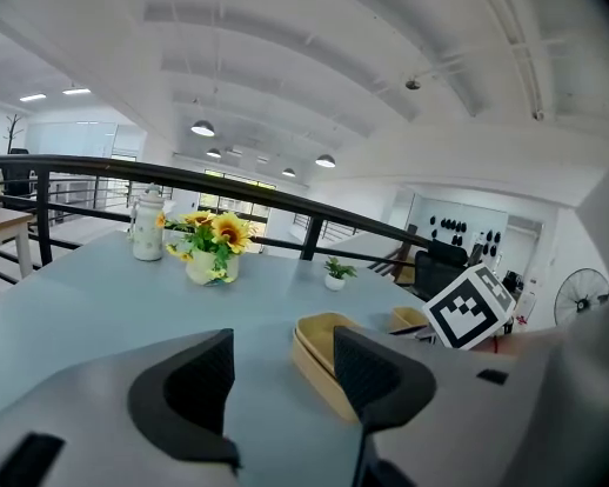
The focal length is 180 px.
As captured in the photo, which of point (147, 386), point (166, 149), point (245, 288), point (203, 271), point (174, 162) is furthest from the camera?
point (174, 162)

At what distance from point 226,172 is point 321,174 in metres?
3.464

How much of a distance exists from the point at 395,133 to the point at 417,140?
694mm

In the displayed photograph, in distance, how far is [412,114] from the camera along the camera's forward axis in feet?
10.319

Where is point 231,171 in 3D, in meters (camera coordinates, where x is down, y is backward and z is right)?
(-2.656, -5.882, -2.623)

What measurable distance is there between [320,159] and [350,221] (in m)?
3.836

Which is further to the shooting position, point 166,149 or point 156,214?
point 166,149

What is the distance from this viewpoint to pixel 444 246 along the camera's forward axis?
4.269 feet

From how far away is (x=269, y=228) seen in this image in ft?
21.586

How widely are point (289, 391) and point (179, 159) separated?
7352mm

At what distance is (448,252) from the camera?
50.14 inches

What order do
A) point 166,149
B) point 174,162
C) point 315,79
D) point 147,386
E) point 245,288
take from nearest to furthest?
point 147,386 → point 245,288 → point 315,79 → point 166,149 → point 174,162

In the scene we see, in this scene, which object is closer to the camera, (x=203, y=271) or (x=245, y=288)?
(x=203, y=271)

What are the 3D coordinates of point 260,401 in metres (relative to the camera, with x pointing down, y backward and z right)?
(0.183, -0.162, -0.046)

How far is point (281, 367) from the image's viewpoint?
223 millimetres

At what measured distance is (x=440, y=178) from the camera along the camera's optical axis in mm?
2917

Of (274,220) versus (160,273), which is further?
(274,220)

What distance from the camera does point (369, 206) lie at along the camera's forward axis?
15.721ft

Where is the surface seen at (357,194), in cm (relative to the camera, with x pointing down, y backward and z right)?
(-144.0, -516.9, 159.9)

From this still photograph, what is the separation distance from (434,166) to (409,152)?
2.382 ft

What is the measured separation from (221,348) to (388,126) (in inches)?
202.18

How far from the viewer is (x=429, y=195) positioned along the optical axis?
4483mm

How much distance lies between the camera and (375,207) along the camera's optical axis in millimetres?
4635
